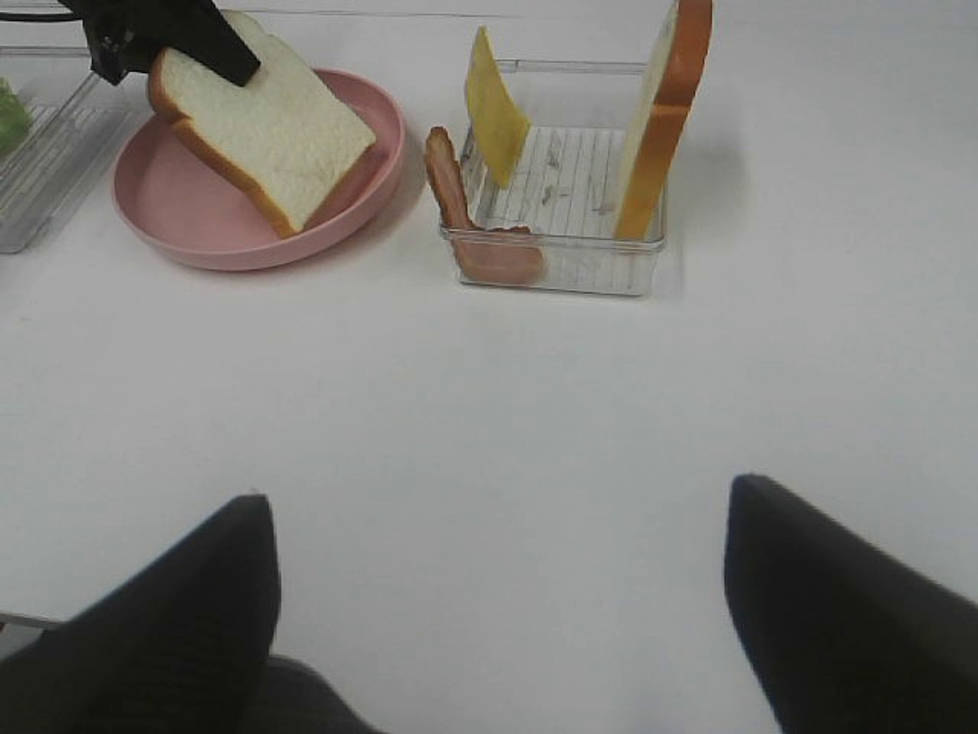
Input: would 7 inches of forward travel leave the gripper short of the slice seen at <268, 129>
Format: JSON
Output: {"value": true}
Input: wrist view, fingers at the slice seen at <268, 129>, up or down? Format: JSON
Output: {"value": "up"}
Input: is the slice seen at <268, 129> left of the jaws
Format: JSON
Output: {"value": true}
